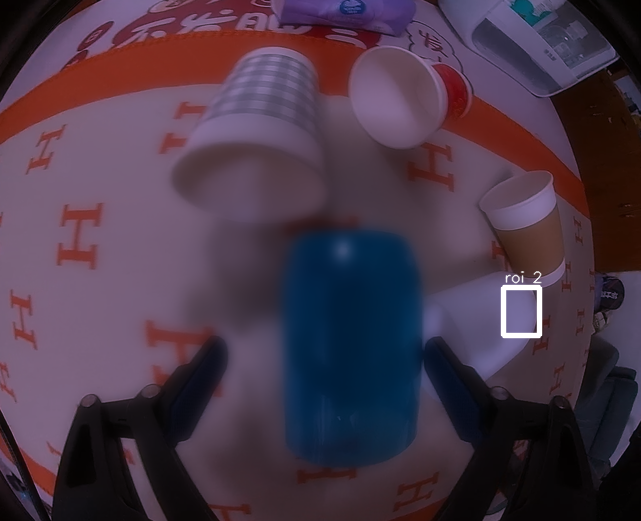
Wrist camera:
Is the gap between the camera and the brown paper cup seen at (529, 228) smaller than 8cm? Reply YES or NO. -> NO
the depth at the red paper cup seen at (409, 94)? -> 12.5cm
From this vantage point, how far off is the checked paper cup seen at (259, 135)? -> 7.6cm
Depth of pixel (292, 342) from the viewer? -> 9.9cm
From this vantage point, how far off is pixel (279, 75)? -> 9.2cm
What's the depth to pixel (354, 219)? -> 15.7cm
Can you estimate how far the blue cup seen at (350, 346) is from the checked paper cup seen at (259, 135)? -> 8.1cm
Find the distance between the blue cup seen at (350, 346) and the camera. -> 8.8cm
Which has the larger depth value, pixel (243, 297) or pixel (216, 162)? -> Pixel (243, 297)
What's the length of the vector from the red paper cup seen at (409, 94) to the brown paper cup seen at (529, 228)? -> 12.6cm
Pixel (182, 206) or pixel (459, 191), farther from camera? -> Pixel (459, 191)
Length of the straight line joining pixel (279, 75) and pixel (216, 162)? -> 5.0cm
